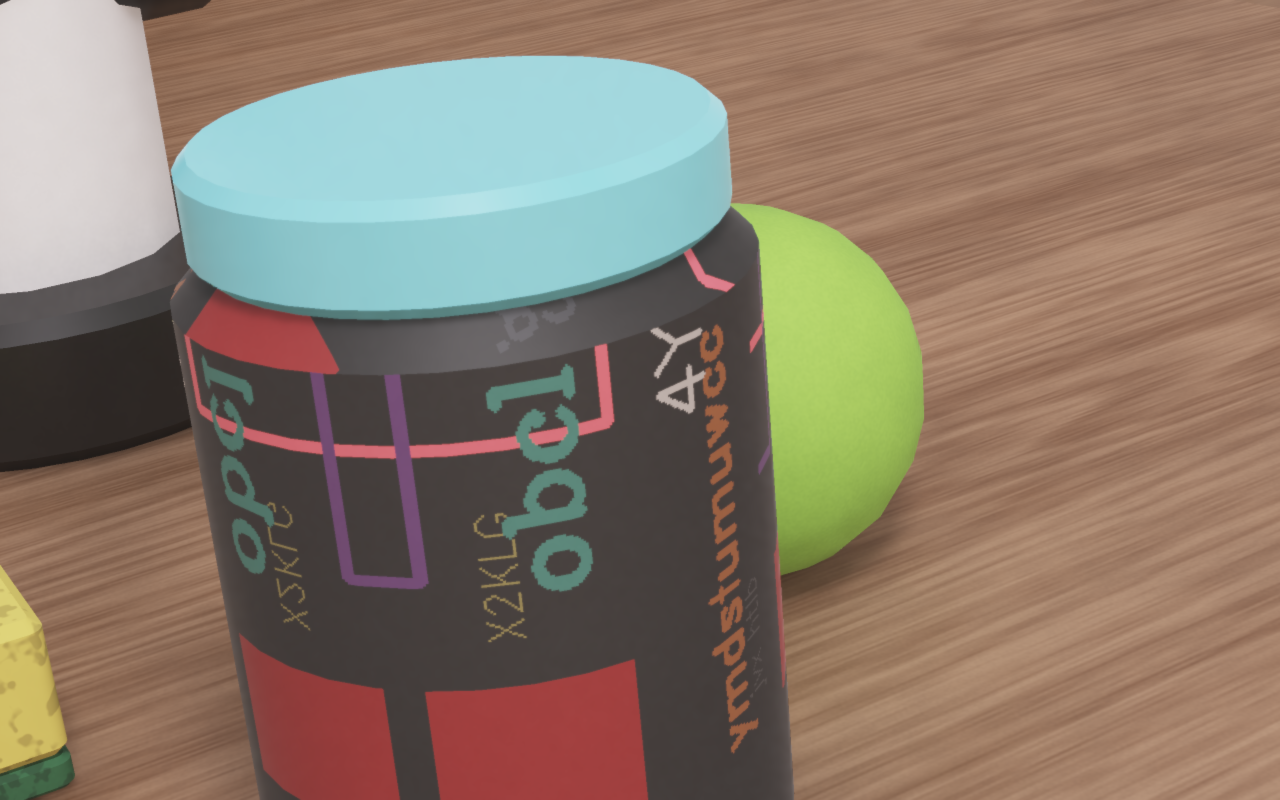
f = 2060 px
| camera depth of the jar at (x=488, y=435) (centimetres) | 25 |
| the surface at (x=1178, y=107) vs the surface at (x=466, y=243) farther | surface at (x=1178, y=107) |
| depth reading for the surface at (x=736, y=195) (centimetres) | 62 |
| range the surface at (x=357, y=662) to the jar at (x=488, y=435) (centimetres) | 4 |
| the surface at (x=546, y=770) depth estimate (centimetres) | 27 |
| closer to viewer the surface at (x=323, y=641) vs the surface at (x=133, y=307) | surface at (x=323, y=641) |
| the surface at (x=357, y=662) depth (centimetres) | 26 |
